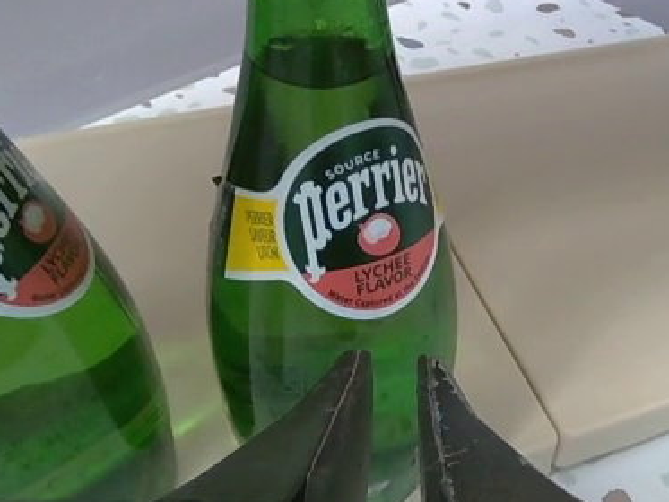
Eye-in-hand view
As for the surface at <608, 49> and the surface at <354, 436>, the farther away is the surface at <608, 49>.
The depth of the surface at <191, 407> is 10.3 inches.
In this image, the depth of the surface at <434, 151> is roughly 14.2 inches.
Out of the surface at <356, 303> and the surface at <513, 472>, the one further from the camera is the surface at <356, 303>.
The surface at <201, 131> appears at a camera distance of 15.1 inches.
Measured in 3D, the distance from the surface at <513, 472> to the surface at <191, 407> is 7.6 inches.
The real-world distance between the surface at <356, 303> and the surface at <434, 151> is approximately 8.7 inches.
